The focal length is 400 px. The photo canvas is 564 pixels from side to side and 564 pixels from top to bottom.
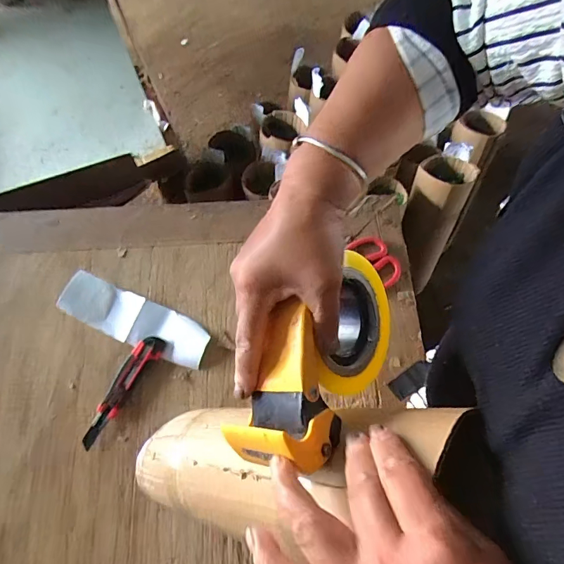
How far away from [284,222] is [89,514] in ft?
1.80

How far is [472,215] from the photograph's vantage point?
1.27 m

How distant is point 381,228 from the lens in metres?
0.75

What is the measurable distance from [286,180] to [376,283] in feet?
0.42

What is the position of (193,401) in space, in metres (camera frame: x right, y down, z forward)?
(-0.140, 0.189, 0.636)

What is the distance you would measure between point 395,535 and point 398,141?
0.25 meters

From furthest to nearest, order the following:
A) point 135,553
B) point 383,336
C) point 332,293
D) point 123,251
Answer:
point 123,251 → point 135,553 → point 383,336 → point 332,293

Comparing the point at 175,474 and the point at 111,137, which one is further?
the point at 111,137

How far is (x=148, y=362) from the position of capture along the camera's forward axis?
0.64 m

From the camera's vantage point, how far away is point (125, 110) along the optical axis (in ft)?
3.53

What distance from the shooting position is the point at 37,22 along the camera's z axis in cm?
104.8

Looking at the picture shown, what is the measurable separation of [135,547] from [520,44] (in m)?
0.70

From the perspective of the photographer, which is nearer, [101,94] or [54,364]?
[54,364]

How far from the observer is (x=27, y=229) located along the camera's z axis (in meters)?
0.71

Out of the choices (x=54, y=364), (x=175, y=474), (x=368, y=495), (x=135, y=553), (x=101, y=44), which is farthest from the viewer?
(x=101, y=44)

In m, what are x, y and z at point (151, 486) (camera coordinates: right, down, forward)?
(-0.155, 0.243, 0.478)

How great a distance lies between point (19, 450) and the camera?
595 mm

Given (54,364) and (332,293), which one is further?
(54,364)

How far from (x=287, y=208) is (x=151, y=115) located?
0.98m

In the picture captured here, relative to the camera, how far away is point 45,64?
1.02 metres

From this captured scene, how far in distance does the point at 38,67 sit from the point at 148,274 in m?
0.72

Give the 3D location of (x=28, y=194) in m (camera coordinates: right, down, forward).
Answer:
(-0.487, -0.168, 0.771)

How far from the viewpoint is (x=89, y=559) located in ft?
1.82
